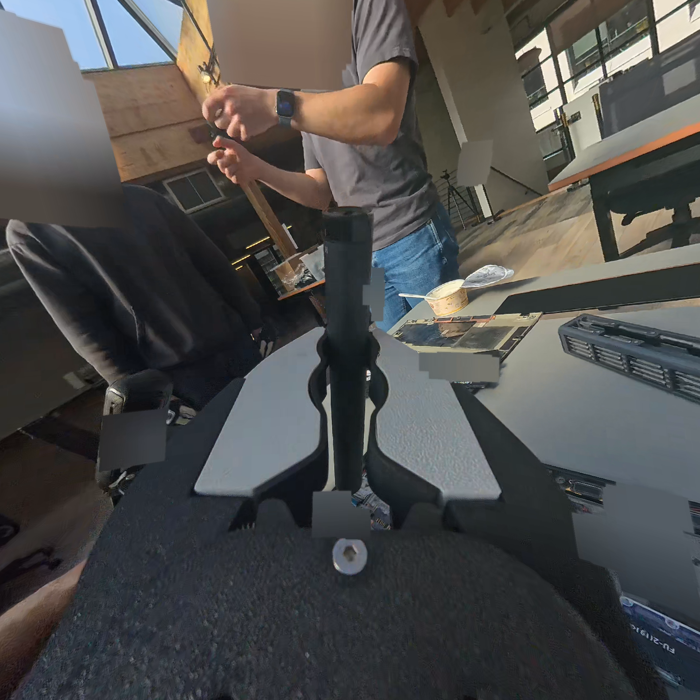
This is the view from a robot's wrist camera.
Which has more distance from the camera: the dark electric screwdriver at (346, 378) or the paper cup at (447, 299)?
the paper cup
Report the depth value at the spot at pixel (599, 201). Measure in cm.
about 155.5 centimeters
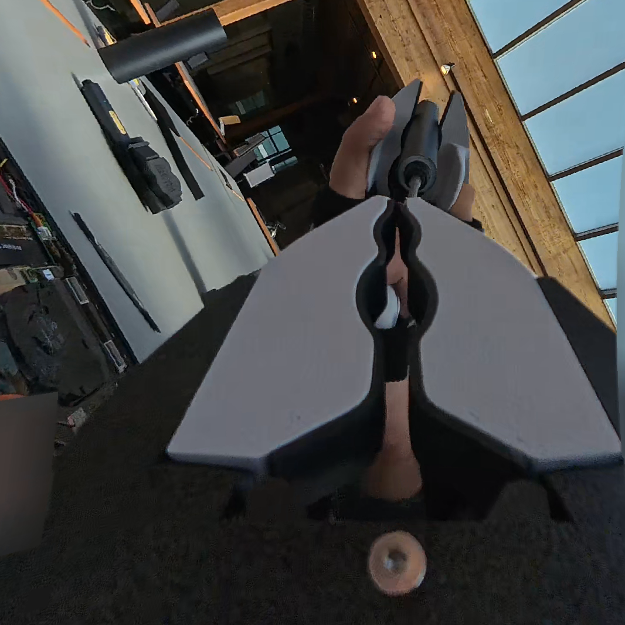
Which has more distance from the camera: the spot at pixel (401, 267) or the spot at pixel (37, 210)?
the spot at pixel (37, 210)
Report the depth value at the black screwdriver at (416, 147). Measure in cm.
about 18.8 centimeters
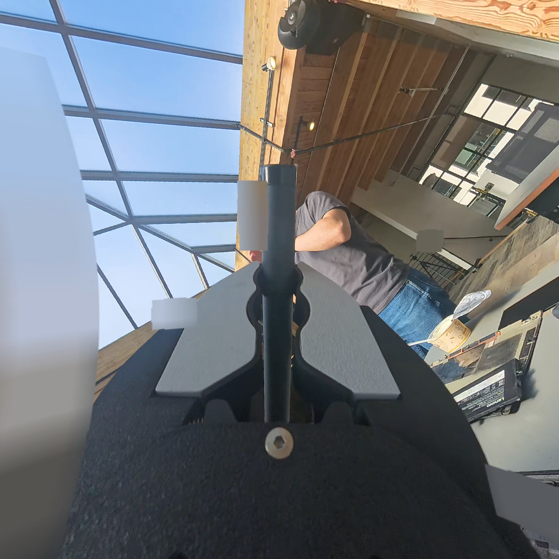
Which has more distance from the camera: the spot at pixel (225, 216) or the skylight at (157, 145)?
the spot at pixel (225, 216)
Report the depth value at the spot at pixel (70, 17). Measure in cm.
about 244.8 centimeters
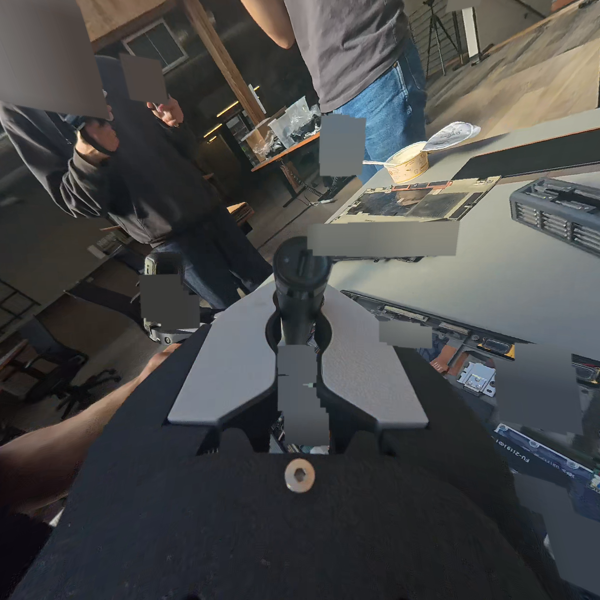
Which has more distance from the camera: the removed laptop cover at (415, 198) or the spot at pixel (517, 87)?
the spot at pixel (517, 87)
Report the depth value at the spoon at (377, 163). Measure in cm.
about 59.7 centimeters
